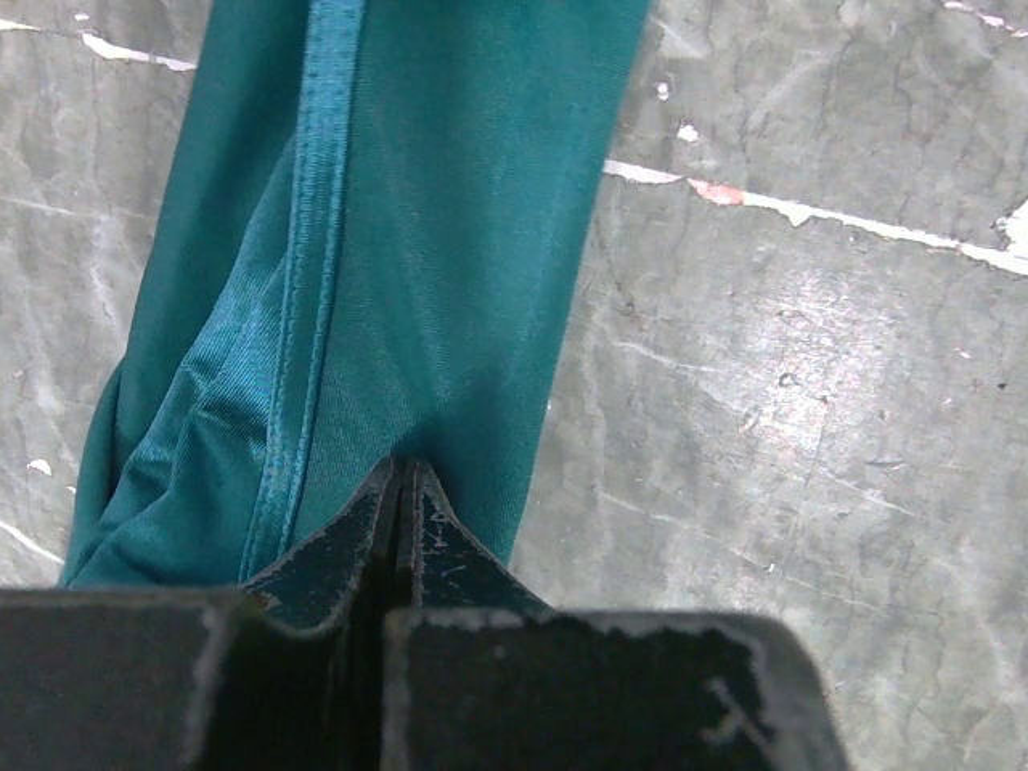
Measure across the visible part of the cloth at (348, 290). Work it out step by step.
Real size ≈ 8.7 cm
Edges: (154, 243), (560, 343)
Size in pixels = √((560 - 154)² + (343 - 243)²) = 418 px
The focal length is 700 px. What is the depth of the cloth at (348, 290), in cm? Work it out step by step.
Depth = focal length · real size / size in pixels = 700 · 8.7 / 418 = 14.6 cm
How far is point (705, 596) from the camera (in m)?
0.154
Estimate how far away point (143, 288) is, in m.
0.152
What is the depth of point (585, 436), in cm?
14.8
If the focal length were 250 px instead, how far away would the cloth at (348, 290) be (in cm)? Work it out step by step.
Depth = focal length · real size / size in pixels = 250 · 8.7 / 418 = 5.2 cm
